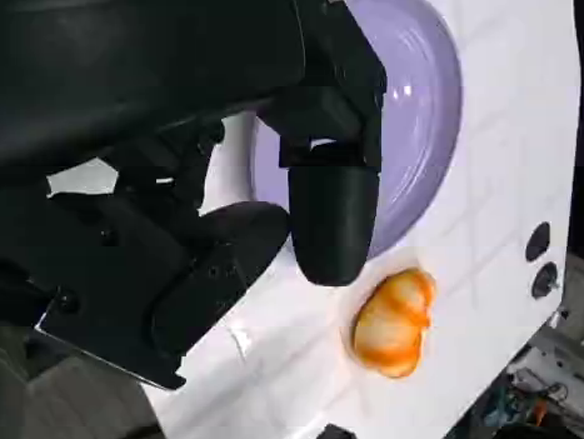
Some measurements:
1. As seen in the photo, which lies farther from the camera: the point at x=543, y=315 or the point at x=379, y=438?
The point at x=543, y=315
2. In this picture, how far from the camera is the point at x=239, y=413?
39.3 centimeters
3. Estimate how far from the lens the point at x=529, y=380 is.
225.4 centimeters
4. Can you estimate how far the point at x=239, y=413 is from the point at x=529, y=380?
226.8 centimeters
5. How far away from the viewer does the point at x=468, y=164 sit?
47.1 centimeters
